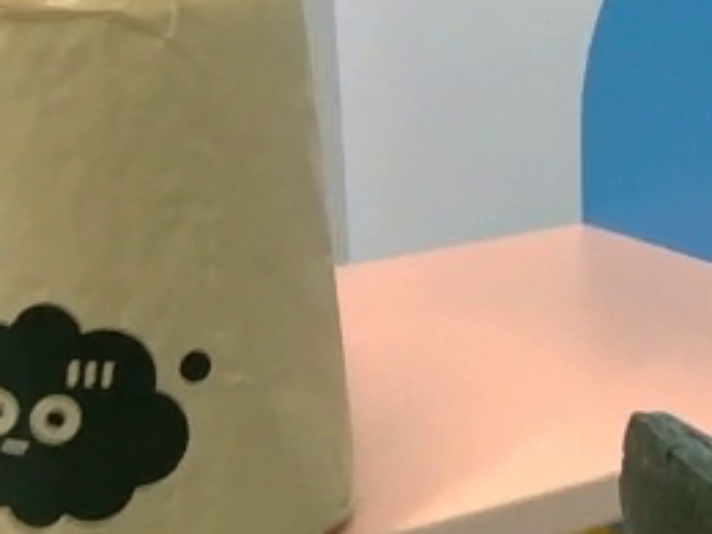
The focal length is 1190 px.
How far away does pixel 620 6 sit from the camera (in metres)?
0.439

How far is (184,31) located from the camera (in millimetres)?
190

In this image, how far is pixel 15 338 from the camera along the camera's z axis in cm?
18.9

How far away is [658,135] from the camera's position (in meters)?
0.430

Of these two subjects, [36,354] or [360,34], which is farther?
[360,34]

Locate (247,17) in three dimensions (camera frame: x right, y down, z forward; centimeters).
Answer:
(-1.9, -4.2, 20.0)

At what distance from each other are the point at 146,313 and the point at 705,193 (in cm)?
27.0

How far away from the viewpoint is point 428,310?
381 millimetres

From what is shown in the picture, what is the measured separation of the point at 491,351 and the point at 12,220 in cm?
18.6

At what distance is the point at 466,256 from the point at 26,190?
0.274m

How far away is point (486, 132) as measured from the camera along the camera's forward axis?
0.656m

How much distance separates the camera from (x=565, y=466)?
0.265 meters

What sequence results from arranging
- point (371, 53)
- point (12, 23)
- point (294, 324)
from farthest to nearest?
point (371, 53), point (294, 324), point (12, 23)

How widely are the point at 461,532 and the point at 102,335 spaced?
96 millimetres

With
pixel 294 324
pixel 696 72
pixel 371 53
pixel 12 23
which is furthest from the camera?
pixel 371 53

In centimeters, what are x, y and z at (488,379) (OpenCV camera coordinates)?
(3.5, 3.0, 32.1)

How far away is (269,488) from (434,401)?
0.326 ft

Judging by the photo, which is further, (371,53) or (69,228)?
(371,53)

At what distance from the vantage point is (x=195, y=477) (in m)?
0.204

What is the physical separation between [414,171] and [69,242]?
0.519 m

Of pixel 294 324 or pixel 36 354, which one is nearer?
pixel 36 354

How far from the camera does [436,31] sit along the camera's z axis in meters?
0.653

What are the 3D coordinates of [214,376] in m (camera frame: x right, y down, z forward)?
(-0.024, 0.019, 0.202)
